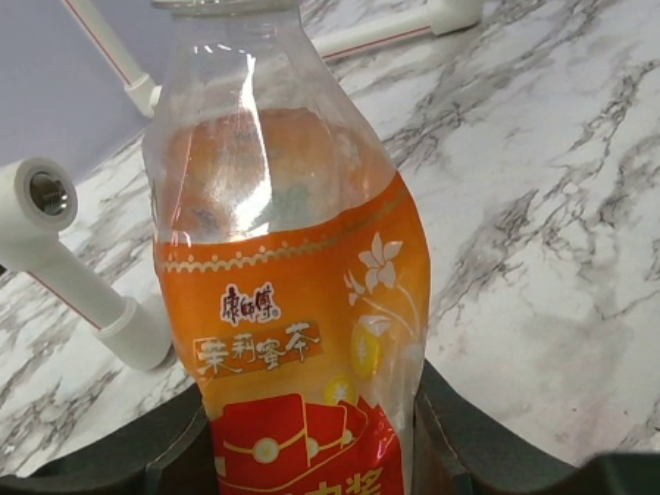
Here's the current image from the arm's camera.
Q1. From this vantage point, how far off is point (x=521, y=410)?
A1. about 26.5 cm

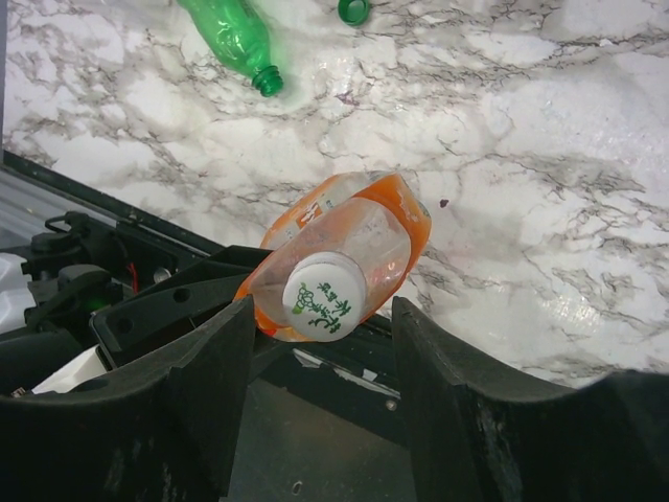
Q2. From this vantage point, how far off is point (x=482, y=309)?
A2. about 42.1 cm

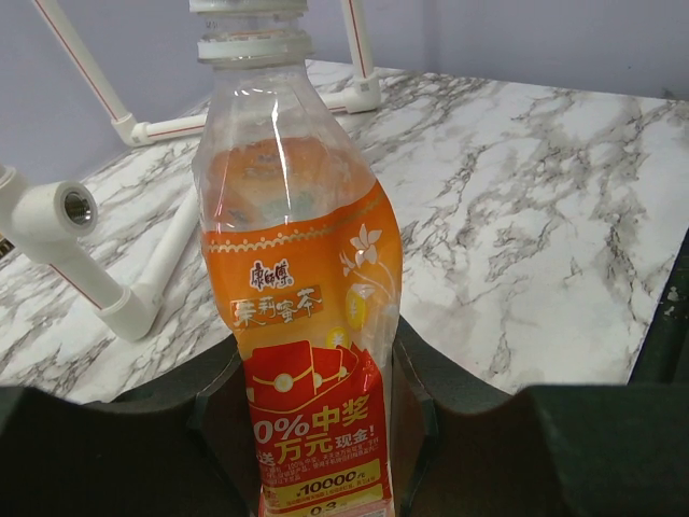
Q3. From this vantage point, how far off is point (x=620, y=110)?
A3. about 47.6 cm

